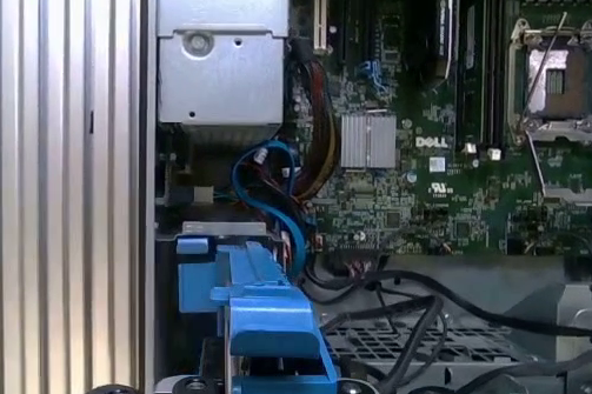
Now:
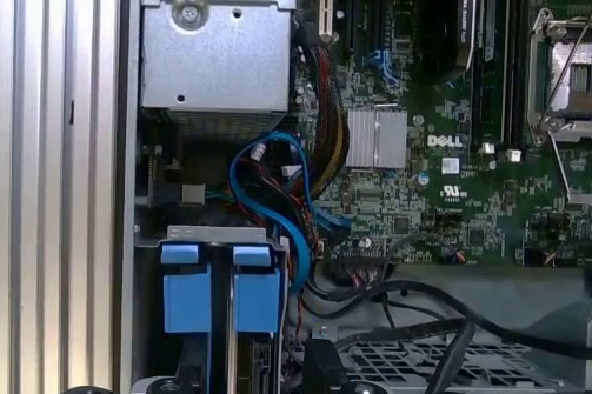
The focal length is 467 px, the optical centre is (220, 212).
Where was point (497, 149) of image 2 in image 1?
[478, 149]
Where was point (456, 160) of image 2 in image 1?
[442, 159]
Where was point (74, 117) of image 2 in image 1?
[94, 126]
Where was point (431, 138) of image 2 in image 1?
[419, 139]
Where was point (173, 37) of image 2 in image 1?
[185, 62]
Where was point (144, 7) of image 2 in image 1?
[159, 38]
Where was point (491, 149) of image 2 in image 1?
[473, 149]
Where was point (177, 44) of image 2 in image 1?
[188, 68]
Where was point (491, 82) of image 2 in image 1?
[472, 88]
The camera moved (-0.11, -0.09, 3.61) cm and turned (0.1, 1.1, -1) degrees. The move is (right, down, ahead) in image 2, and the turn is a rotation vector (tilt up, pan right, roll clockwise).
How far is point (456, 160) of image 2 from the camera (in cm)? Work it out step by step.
Same point in image 1: (442, 159)
Lens distortion: small
With the camera's turn undone = (442, 159) rotated by (-0.1, -1.1, 1) degrees = (432, 164)
Disparity in x = 432 - 456 = -24 px
Pixels from centre = 432 - 220 = 212 px
Depth = (focal length * move right - pixels from centre * move ahead) / disparity = (467 * (-0.11) - 212 * 3.61) / (-24) = (-51.37 - 765.32) / (-24) = -816.69 / (-24) = 34.0 cm
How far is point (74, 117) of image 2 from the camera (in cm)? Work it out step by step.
Same point in image 1: (94, 126)
Lens distortion: small
With the camera's turn undone = (94, 126) rotated by (-0.1, -1.1, 1) degrees = (86, 124)
Disparity in x = 86 - 74 = 12 px
Pixels from centre = 86 - 220 = -134 px
Depth = (focal length * move right - pixels from centre * move ahead) / disparity = (467 * (-0.11) - (-134) * 3.61) / 12 = (-51.37 - (-483.74)) / 12 = 432.37 / 12 = 36.0 cm
